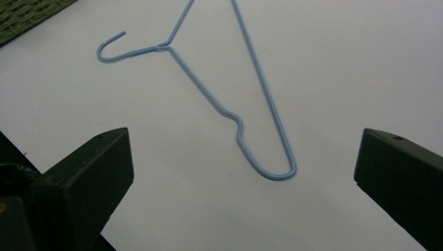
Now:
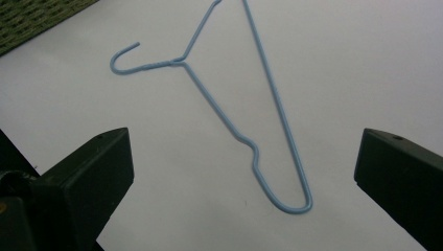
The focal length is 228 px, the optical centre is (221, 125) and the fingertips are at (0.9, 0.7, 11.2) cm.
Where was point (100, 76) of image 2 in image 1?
[87, 66]
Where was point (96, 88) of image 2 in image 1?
[84, 77]
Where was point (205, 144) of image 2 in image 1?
[190, 121]
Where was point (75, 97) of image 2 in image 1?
[63, 87]
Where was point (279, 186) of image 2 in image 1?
[263, 155]
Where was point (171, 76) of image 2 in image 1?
[157, 61]
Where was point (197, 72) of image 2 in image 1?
[182, 55]
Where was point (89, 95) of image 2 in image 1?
[77, 84]
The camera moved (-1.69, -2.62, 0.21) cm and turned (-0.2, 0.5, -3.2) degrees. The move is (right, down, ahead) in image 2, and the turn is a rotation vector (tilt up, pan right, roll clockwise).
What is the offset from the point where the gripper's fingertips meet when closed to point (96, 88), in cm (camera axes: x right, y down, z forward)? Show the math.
Match in image 1: (84, 77)
Lens distortion: small
Without the rotation = (84, 77) rotated by (0.2, -0.5, 3.2) degrees = (84, 68)
Shift in y = 68 - 88 = -20 px
Pixels from centre = 68 - 125 = -57 px
Depth = (focal length * move down - pixels from centre * move ahead) / shift = (228 * (-2.62) - (-57) * 0.21) / (-20) = (-597.36 - (-11.97)) / (-20) = -585.39 / (-20) = 29.3 cm
Right of the camera = (x - centre x) * depth / focal length = (96 - 221) * 29.3 / 228 = -16.1 cm
Down from the camera = (y - centre y) * depth / focal length = (88 - 125) * 29.3 / 228 = -4.8 cm
Offset = (right, down, depth) - fingertips = (-16.1, -4.8, 29.3) - (0.9, 0.7, 11.2) = (-17.0, -5.5, 18.1) cm
Would the fingertips close on that exact spot? no
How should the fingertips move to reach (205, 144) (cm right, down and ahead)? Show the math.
Match in image 1: (190, 121)
Lens distortion: small
Without the rotation = (190, 121) rotated by (0.2, -0.5, 3.2) degrees = (188, 118)
Shift in y = 118 - 144 = -26 px
Pixels from centre = 118 - 125 = -7 px
Depth = (focal length * move down - pixels from centre * move ahead) / shift = (228 * (-2.62) - (-7) * 0.21) / (-26) = (-597.36 - (-1.47)) / (-26) = -595.89 / (-26) = 22.9 cm
Right of the camera = (x - centre x) * depth / focal length = (205 - 221) * 22.9 / 228 = -1.6 cm
Down from the camera = (y - centre y) * depth / focal length = (144 - 125) * 22.9 / 228 = 1.9 cm
Offset = (right, down, depth) - fingertips = (-1.6, 1.9, 22.9) - (0.9, 0.7, 11.2) = (-2.5, 1.2, 11.7) cm
Would the fingertips close on that exact spot? no
